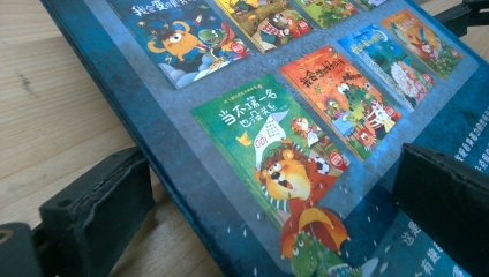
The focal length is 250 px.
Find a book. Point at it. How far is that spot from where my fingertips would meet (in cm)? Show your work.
Where the fingertips would meet: pixel (266, 155), depth ≈ 11.4 cm
Book: pixel (427, 45), depth ≈ 15.8 cm
Forward = object depth - fingertip depth = 15.8 - 11.4 = 4.4 cm
Right of the fingertips ≈ 10.6 cm
Down from the fingertips ≈ -6.7 cm
Distance = √(forward² + right² + down²) = √(4.4² + 10.6² + (-6.7)²) = 13.3 cm
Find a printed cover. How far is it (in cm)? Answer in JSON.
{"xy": [190, 43], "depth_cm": 9.2}
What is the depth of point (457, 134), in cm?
12.3
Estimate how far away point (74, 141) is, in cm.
11.3
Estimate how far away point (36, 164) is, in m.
0.104
